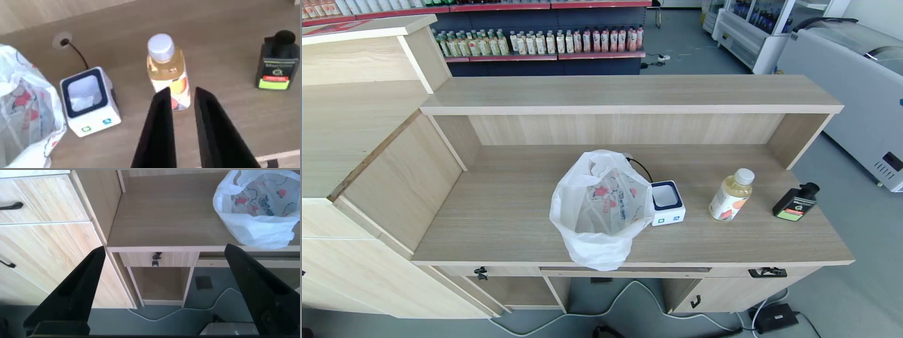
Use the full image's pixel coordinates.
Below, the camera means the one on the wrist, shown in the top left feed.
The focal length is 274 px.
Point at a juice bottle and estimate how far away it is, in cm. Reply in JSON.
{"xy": [166, 66], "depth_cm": 45.0}
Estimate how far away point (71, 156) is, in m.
0.56
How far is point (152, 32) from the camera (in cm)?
70.2
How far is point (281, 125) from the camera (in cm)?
51.8
